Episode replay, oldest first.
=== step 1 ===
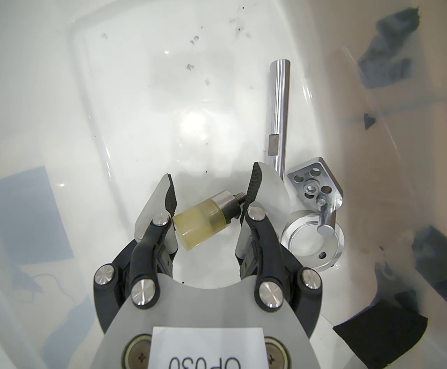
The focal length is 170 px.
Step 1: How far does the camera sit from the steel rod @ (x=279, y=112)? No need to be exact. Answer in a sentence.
The z-distance from the camera to the steel rod @ (x=279, y=112) is 5 in.
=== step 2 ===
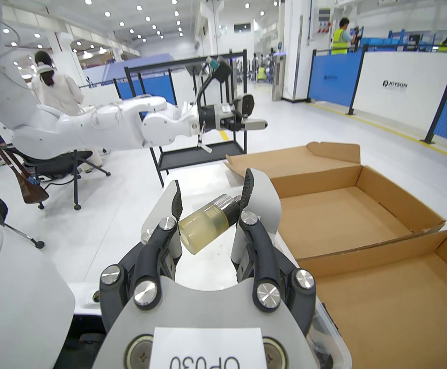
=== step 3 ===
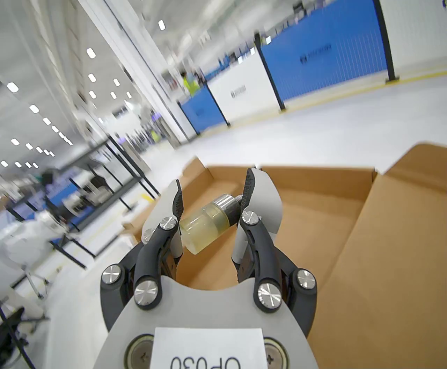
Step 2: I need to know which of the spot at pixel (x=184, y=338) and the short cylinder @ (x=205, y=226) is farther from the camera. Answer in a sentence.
Depth comparison of the spot at pixel (x=184, y=338) and the short cylinder @ (x=205, y=226): the farther is the short cylinder @ (x=205, y=226).
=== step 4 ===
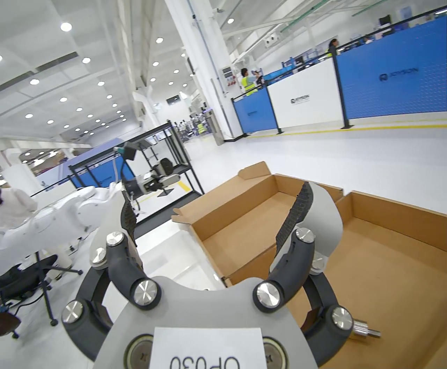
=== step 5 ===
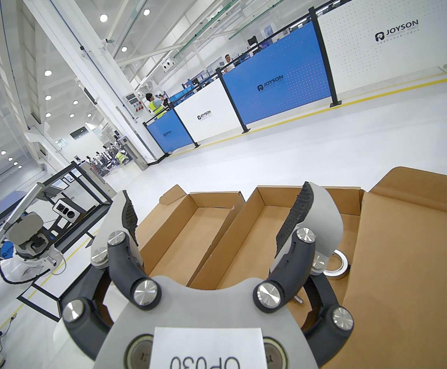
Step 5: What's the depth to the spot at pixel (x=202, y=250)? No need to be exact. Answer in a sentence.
The estimated depth of the spot at pixel (x=202, y=250) from the camera is 18 in.
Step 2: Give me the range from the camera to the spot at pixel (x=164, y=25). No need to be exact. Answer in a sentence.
The distance from the camera to the spot at pixel (x=164, y=25) is 184 in.
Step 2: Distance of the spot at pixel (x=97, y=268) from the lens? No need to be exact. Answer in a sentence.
In camera coordinates, the spot at pixel (x=97, y=268) has a depth of 45 in.
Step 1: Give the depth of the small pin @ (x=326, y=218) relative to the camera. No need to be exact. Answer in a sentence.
The range from the camera to the small pin @ (x=326, y=218) is 5 in.
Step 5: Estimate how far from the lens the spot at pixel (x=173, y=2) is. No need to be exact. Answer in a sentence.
Along the camera's viewing axis, the spot at pixel (x=173, y=2) is 148 in out.
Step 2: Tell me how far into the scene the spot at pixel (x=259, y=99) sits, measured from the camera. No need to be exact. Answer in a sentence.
The distance from the camera to the spot at pixel (x=259, y=99) is 175 in.
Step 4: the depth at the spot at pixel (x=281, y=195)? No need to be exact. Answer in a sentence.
The camera sees the spot at pixel (x=281, y=195) at a depth of 21 in.
